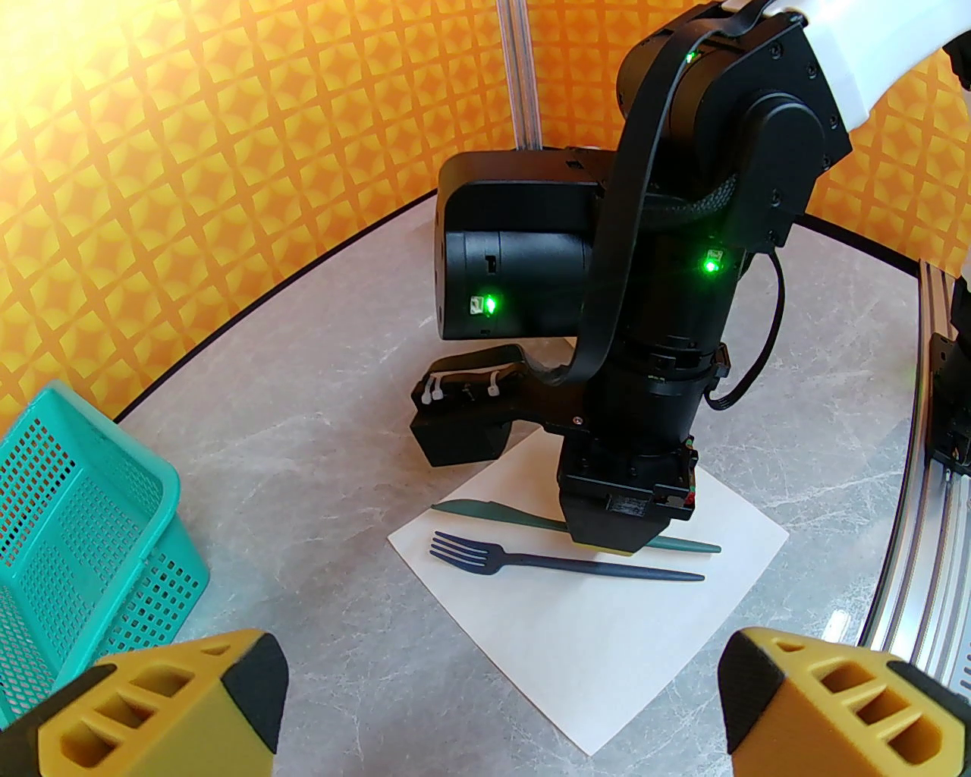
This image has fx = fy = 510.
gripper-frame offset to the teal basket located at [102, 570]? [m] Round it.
left 0.34 m, down 0.21 m, forward 0.19 m
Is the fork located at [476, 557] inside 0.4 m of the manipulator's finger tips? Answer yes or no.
yes
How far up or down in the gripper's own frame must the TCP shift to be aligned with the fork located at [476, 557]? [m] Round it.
down 0.15 m
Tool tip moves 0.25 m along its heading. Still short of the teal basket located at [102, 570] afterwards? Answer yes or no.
no
